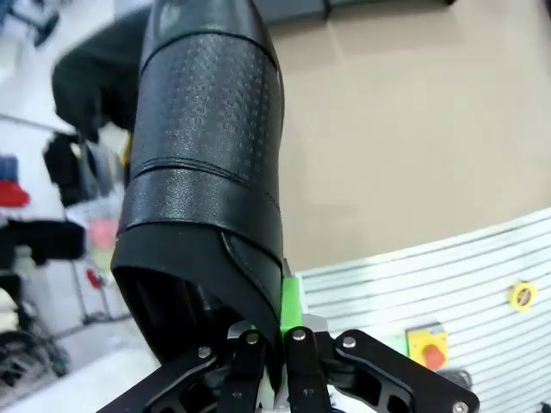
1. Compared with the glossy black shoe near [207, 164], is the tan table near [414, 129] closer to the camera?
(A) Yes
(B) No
B
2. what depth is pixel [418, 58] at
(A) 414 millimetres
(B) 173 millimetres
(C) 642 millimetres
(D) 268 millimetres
A
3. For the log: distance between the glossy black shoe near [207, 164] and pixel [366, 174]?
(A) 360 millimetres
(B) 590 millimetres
A
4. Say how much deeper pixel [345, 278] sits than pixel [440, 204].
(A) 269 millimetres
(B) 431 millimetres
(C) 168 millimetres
C
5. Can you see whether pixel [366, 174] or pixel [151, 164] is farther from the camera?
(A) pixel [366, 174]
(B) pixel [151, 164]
A
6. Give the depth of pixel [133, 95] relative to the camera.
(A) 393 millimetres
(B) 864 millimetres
B
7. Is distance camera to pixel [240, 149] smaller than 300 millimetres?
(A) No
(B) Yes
B
